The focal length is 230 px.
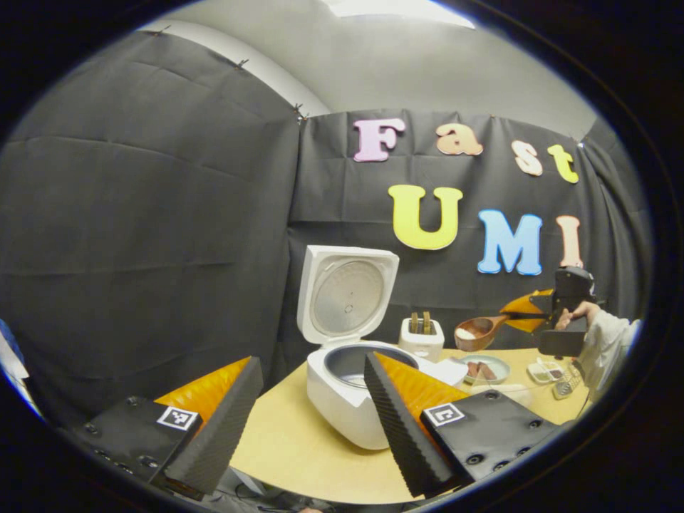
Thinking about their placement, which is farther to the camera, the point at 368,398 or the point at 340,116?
the point at 340,116

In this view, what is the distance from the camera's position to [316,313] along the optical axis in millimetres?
515

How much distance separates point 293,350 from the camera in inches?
44.29

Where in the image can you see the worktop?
(292,441)

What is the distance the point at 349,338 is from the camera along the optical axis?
1.938 ft

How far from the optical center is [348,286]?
1.782 ft

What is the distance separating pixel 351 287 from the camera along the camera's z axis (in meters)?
0.549

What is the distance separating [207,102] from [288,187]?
71.4 centimetres

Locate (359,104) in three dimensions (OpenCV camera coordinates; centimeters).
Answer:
(36.7, -254.1, 265.5)

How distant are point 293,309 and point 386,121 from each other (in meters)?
1.347

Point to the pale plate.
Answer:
(499,370)

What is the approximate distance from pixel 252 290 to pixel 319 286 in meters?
0.620

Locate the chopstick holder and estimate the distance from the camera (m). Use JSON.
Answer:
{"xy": [421, 336], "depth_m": 0.580}

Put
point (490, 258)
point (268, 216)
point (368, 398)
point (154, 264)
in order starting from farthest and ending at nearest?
point (268, 216) → point (490, 258) → point (154, 264) → point (368, 398)

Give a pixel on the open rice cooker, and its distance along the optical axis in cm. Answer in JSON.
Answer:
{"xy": [350, 400], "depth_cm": 32.5}

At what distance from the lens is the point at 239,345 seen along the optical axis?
90.0 centimetres

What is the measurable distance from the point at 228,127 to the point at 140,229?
64.7 cm

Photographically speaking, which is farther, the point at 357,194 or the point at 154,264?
the point at 357,194

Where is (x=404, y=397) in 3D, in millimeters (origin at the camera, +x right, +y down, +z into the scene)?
(34, 78, 90)

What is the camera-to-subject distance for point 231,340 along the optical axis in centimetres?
85.6

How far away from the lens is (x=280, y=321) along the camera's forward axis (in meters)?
1.183
